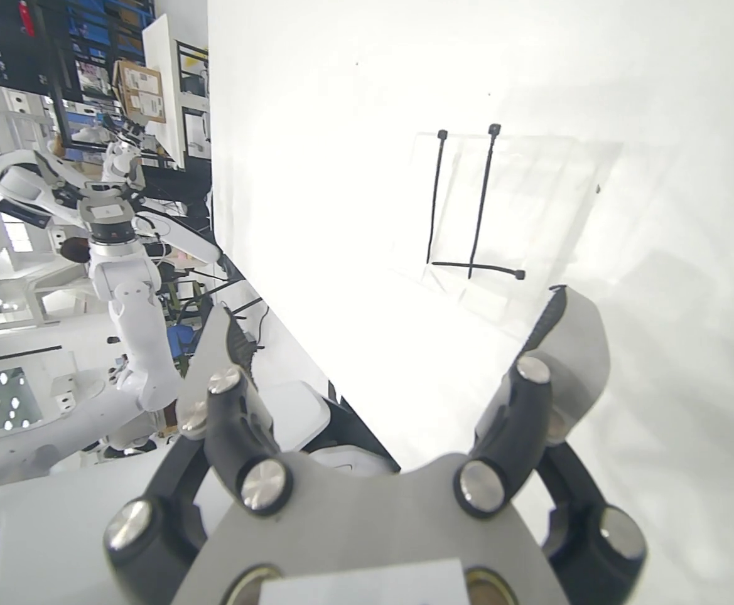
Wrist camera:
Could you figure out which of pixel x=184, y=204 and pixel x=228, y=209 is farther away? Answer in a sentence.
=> As for pixel x=184, y=204 and pixel x=228, y=209, the farther away is pixel x=184, y=204.
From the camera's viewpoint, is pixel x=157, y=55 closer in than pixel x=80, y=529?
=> no
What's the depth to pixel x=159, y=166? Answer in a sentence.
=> The depth at pixel x=159, y=166 is 2244 mm.
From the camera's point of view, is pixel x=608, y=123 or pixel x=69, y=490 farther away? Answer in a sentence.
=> Of pixel x=69, y=490 and pixel x=608, y=123, the one with the larger depth is pixel x=69, y=490.
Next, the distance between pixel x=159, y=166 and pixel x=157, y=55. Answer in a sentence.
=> The Euclidean distance from pixel x=159, y=166 to pixel x=157, y=55 measures 1001 mm.
